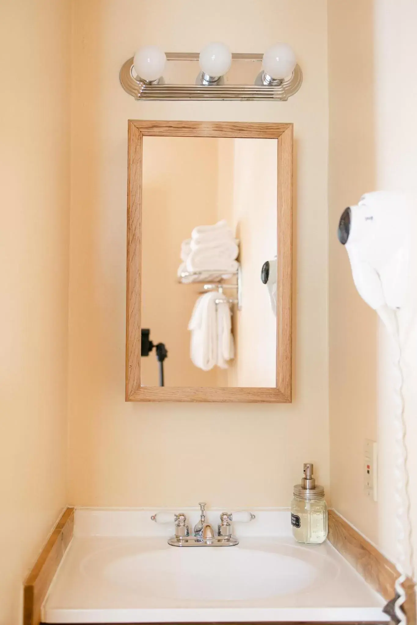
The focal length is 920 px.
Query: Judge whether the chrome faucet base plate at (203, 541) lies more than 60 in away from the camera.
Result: Yes
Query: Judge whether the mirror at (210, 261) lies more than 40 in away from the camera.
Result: Yes
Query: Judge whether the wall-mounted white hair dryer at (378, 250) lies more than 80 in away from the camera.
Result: No
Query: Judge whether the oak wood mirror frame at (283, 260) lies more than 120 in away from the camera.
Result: No
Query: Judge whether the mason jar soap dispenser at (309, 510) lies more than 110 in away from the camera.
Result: No
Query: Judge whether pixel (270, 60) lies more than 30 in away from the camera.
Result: Yes
